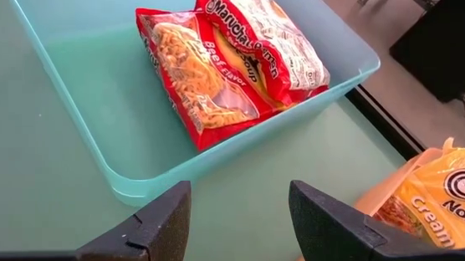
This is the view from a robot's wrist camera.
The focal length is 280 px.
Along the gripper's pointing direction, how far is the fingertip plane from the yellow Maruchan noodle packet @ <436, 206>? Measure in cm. 7.1 cm
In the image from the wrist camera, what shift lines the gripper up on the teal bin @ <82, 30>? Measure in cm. left: 13.8 cm / up: 7.2 cm
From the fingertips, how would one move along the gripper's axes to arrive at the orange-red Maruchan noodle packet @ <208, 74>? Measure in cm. left: 2.1 cm / up: 3.6 cm / forward: 12.5 cm
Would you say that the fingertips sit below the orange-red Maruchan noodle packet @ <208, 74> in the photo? yes
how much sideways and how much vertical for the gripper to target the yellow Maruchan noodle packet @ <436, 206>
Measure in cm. right: 14.2 cm / down: 4.8 cm
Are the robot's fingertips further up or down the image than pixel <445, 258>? up
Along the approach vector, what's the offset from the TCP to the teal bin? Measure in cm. 17.5 cm
